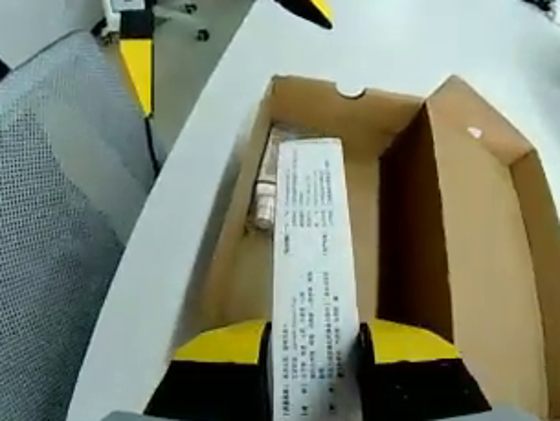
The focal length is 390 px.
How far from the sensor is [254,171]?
0.350m

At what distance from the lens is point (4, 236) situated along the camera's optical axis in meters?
0.265

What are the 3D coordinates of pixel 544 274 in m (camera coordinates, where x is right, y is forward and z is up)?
(0.252, 0.310, -0.072)

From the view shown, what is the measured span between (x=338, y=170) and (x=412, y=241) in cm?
18.8

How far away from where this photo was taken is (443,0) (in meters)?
0.710

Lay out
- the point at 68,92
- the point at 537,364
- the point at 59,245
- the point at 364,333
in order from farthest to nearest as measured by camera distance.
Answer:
the point at 59,245
the point at 68,92
the point at 537,364
the point at 364,333

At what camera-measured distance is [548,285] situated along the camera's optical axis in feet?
0.990

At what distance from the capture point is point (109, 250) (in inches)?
16.21

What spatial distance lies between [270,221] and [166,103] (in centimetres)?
142.5

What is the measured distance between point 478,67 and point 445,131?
1.059 ft

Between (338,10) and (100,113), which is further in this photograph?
(338,10)

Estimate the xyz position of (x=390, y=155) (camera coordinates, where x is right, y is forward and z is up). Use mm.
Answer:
(120, 409, 59)

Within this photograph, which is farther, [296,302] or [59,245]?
[59,245]

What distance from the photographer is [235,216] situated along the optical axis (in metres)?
0.299

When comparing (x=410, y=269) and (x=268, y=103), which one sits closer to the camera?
(x=410, y=269)

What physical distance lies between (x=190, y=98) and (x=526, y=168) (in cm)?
149.0

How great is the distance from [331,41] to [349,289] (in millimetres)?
529

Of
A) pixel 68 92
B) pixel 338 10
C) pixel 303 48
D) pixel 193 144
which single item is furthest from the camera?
pixel 338 10

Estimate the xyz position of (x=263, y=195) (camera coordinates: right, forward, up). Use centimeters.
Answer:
(-1.5, 34.8, 1.3)

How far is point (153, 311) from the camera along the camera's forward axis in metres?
0.313

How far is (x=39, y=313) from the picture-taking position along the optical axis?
0.956ft

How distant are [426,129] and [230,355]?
0.299 metres

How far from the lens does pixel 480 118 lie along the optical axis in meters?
0.357
